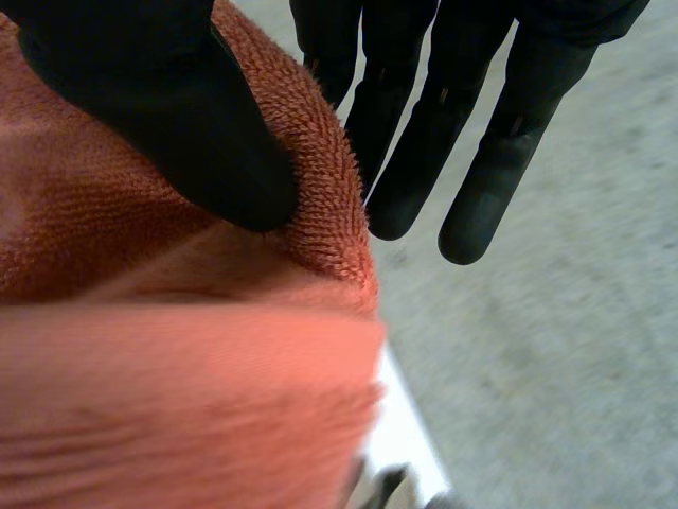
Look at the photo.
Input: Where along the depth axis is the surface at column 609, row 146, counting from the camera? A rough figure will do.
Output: Depth: 0.51m.
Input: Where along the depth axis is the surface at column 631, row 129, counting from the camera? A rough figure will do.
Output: Depth: 0.50m.
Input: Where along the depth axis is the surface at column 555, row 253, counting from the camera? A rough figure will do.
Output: Depth: 0.53m.
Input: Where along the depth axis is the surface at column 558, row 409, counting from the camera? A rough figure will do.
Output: Depth: 0.52m.
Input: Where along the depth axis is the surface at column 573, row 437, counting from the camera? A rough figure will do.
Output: Depth: 0.51m.
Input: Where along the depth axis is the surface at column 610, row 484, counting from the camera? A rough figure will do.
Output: Depth: 0.50m.
